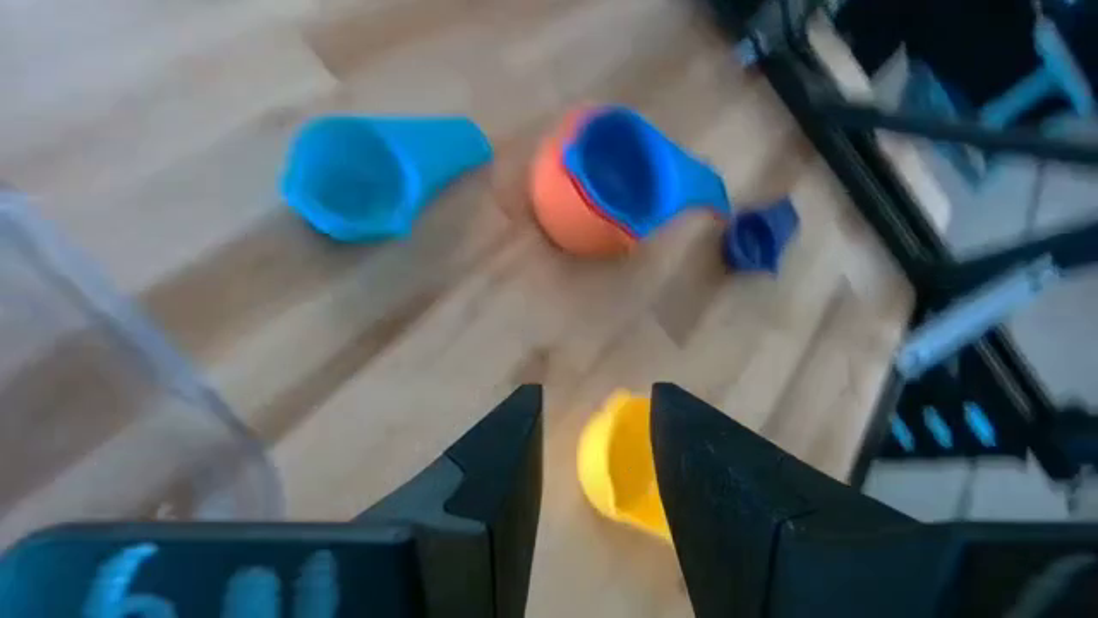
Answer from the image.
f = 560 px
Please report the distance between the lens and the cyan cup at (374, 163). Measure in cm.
The depth is 29 cm.
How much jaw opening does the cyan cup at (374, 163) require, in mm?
Looks like 90 mm.
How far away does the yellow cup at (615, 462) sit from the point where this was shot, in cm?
31 cm from the camera.
